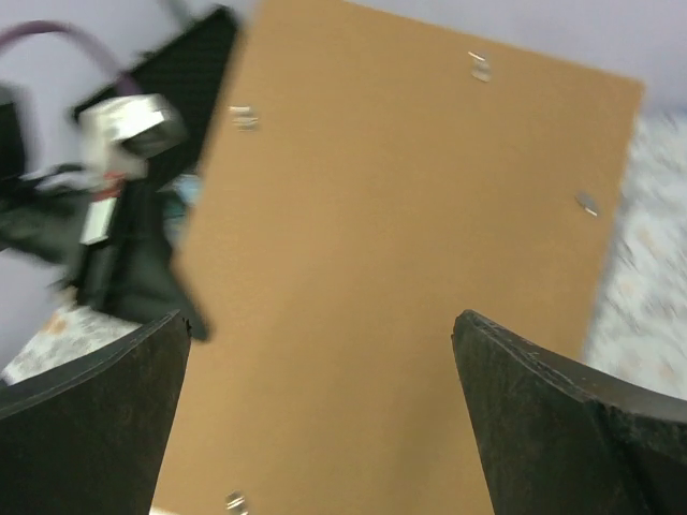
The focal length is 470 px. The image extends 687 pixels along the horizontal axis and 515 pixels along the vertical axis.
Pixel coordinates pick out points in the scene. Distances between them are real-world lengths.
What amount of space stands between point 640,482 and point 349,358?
0.269 m

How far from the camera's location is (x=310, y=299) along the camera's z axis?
32.9cm

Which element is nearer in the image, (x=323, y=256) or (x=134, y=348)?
(x=134, y=348)

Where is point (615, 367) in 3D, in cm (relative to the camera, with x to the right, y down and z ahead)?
(24.2, 9.8, 42.2)

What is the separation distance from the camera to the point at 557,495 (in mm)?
84

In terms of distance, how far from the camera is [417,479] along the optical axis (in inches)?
12.51

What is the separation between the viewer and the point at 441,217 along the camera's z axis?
13.43 inches

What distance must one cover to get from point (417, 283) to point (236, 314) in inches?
5.12

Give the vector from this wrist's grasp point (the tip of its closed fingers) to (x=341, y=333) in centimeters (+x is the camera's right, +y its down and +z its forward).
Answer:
(0.6, 3.3, 17.9)

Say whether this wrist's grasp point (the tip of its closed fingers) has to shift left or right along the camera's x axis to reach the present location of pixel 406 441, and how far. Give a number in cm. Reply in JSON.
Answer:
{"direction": "right", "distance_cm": 5.1}

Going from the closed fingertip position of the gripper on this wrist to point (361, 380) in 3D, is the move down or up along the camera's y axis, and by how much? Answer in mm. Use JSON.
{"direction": "down", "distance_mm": 66}

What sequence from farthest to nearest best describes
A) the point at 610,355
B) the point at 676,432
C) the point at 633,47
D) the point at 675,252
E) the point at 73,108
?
1. the point at 73,108
2. the point at 633,47
3. the point at 675,252
4. the point at 610,355
5. the point at 676,432

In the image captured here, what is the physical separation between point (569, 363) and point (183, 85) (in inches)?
31.99

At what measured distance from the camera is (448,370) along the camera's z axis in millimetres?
330

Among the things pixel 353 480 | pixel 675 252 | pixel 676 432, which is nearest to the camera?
pixel 676 432

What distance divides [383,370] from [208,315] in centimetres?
12.9

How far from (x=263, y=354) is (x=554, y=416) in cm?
25.9

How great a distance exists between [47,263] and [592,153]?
15.96 inches

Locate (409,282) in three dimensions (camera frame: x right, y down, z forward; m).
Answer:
(0.046, 0.018, 0.335)

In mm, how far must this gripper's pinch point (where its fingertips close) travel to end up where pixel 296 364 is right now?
184

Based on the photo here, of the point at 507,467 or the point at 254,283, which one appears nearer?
the point at 507,467

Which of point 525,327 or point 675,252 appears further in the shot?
point 675,252

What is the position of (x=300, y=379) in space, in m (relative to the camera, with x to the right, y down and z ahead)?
(-0.031, 0.085, 0.321)

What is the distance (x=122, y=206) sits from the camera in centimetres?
31.3

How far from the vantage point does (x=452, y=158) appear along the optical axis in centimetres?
34.5

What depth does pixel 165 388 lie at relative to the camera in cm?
12.5

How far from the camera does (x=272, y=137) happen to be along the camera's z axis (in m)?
0.339
